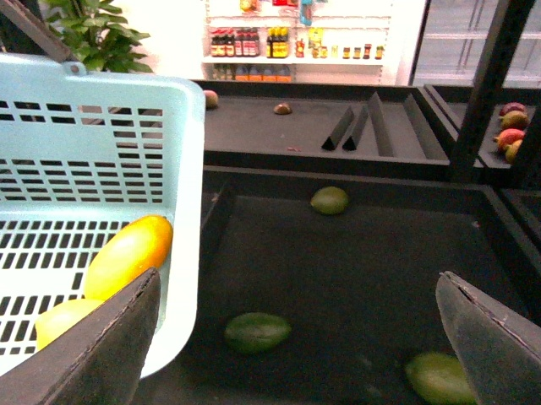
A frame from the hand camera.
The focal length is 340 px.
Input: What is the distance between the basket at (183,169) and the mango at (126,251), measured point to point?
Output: About 12.7 cm, straight-line.
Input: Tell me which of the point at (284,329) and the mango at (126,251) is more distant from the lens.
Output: The point at (284,329) is further.
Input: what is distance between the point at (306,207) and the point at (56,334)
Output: Approximately 62.7 cm.
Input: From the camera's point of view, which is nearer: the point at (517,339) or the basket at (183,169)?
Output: The point at (517,339) sits closer.
